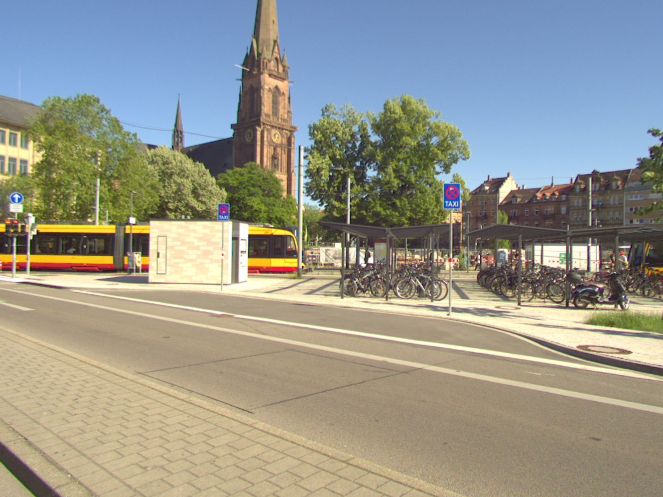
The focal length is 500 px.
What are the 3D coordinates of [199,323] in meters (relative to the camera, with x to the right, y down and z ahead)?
(-2.82, 1.57, 10.92)

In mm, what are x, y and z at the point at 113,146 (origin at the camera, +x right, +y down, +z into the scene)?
(-27264, -12403, 63752)

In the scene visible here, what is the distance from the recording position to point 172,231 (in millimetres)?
22685

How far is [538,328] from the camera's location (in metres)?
10.4

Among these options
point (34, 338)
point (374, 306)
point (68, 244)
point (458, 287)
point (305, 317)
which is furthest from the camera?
point (68, 244)

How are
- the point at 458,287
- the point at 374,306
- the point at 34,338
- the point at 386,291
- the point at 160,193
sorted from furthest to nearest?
1. the point at 160,193
2. the point at 458,287
3. the point at 386,291
4. the point at 374,306
5. the point at 34,338

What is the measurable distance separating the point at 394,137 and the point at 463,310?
50.0 meters

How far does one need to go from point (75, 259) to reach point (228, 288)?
64.5ft

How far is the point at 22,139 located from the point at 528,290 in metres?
67.8

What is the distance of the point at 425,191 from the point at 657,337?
49.7m

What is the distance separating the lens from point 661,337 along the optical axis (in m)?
9.39

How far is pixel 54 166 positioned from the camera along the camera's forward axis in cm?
6308

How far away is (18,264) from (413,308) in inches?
1313

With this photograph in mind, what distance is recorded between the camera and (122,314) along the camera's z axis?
12.5 m

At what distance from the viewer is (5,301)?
15.5 meters

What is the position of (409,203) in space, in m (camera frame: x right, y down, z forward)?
(9.21, -5.05, 58.11)

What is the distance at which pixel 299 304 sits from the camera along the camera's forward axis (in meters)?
15.1

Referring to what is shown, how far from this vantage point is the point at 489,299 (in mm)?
17916

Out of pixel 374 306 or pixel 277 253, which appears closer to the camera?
pixel 374 306

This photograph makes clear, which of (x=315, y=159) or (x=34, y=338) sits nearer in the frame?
(x=34, y=338)

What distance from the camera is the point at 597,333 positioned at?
32.3 feet

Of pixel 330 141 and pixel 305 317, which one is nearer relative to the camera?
pixel 305 317

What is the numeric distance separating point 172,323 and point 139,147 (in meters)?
63.3
